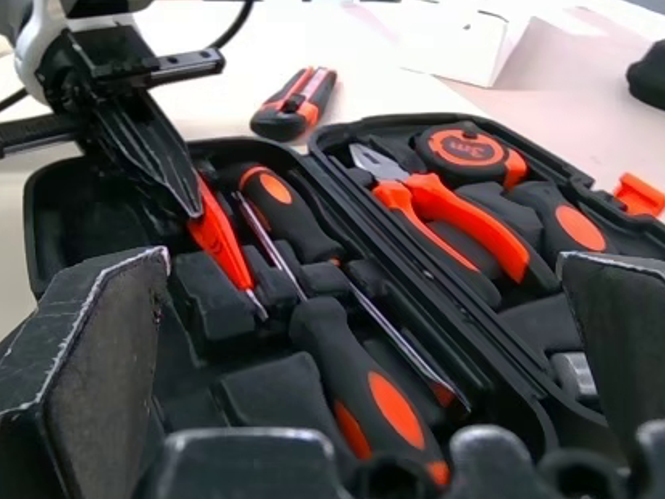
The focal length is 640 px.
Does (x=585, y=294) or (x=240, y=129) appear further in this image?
(x=240, y=129)

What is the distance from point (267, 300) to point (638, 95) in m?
0.491

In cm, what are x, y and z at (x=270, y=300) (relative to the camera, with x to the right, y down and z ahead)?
(-2.4, 2.0, 25.3)

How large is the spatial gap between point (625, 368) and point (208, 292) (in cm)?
19.3

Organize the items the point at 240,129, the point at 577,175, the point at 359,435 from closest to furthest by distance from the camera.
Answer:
the point at 359,435 < the point at 577,175 < the point at 240,129

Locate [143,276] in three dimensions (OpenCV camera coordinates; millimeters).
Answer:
(-27, 4, 91)

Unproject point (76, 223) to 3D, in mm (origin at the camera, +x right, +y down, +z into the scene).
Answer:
(-118, -12, 293)

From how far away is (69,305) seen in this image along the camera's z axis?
7.1 centimetres

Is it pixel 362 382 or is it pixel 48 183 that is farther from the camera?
pixel 48 183

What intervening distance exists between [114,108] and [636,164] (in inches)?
15.16

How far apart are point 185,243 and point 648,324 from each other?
0.796ft

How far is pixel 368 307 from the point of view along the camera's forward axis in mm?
264

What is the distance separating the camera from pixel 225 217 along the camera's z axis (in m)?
0.293

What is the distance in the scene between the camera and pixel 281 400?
8.45 inches

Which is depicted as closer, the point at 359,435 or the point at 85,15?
the point at 359,435

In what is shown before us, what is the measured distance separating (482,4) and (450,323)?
18.01 inches

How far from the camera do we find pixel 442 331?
0.251 metres

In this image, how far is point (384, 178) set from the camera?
0.348 meters

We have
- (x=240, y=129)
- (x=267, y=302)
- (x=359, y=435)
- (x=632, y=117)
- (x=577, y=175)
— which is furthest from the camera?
(x=632, y=117)

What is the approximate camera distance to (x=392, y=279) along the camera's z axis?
0.274 metres

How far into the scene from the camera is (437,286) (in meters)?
0.267

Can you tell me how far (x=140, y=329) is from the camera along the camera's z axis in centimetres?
8.7

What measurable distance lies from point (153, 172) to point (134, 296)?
21.7 centimetres
